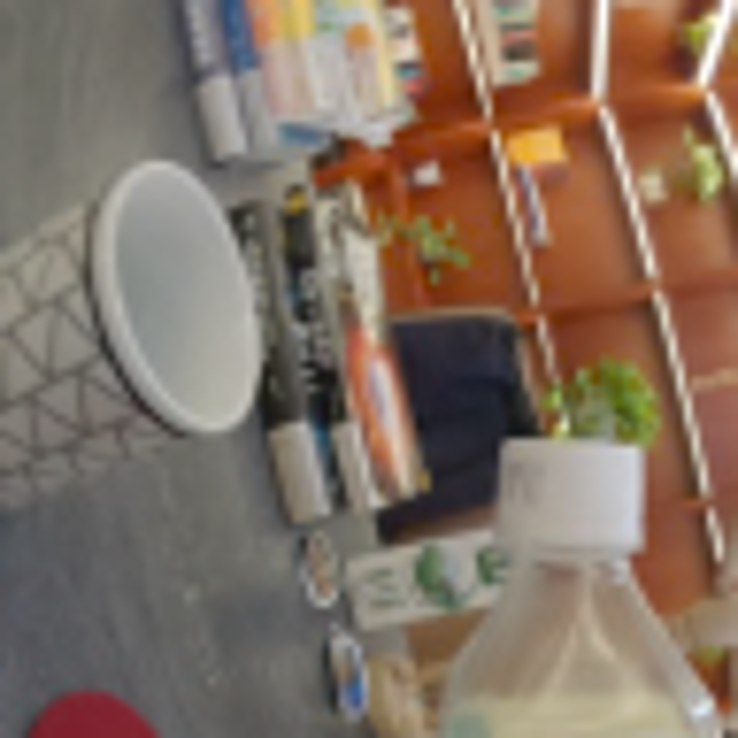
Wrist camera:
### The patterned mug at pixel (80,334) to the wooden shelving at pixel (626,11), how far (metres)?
Roughly 2.457 m in a straight line.

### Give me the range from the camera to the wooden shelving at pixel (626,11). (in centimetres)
203.2 cm from the camera.

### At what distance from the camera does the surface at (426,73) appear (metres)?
2.307 m or so.

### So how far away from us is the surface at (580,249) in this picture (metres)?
That's 2.416 m.

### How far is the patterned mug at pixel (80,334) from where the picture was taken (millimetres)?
I'd estimate 141 mm.

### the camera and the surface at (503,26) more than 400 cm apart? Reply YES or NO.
NO

